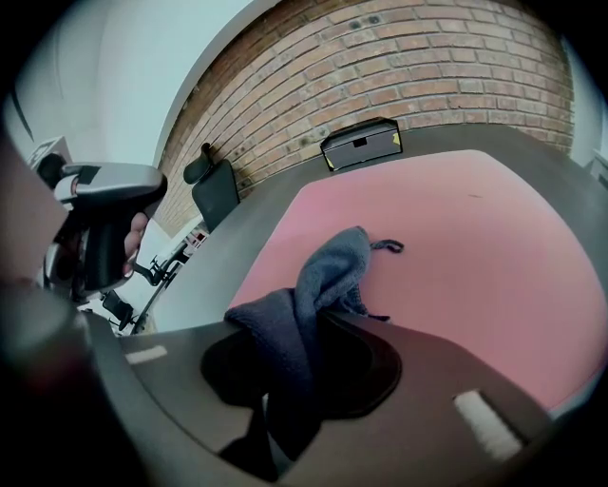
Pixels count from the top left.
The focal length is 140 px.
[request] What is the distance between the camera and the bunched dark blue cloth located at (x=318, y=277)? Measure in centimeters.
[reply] Approximately 10.7 centimeters.
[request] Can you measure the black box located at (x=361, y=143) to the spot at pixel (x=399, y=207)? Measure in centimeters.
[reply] Approximately 23.9 centimeters.
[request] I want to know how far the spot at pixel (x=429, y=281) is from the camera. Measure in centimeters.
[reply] Approximately 9.4 centimeters.
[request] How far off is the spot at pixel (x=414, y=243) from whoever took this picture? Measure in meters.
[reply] Approximately 0.124 meters.
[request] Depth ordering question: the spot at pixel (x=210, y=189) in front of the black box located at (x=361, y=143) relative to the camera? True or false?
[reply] False.
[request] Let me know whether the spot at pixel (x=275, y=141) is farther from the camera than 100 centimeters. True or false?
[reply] False.
